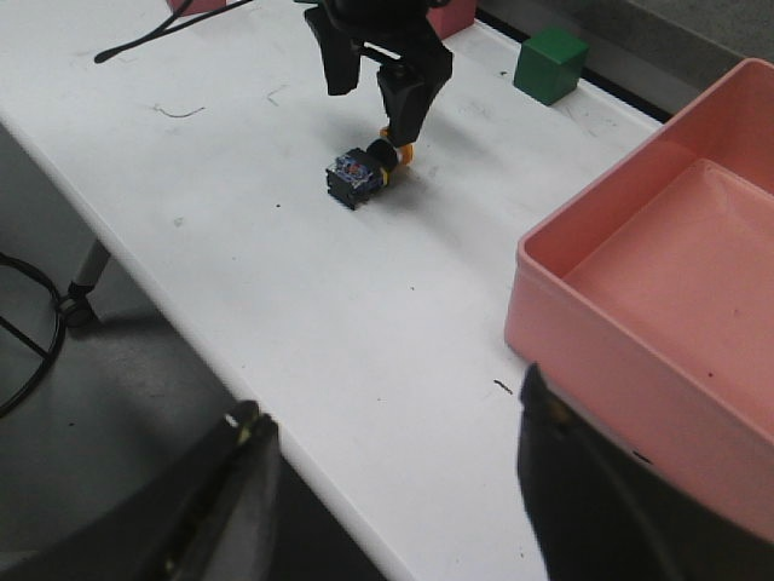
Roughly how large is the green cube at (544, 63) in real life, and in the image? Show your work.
Physical size ≈ 6.5 cm
Opposite edges: (519, 55), (580, 76)
Size in pixels = sqrt((580 - 519)^2 + (76 - 55)^2) = 65 px
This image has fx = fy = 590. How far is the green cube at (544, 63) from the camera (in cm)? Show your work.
Depth = focal length * physical size / size in pixels = 590 * 6.5 / 65 = 59.0 cm
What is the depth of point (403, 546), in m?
0.349
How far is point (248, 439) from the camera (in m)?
0.097
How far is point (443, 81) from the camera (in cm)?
41.5
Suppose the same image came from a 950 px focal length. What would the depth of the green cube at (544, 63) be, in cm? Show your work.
Depth = focal length * physical size / size in pixels = 950 * 6.5 / 65 = 95.0 cm
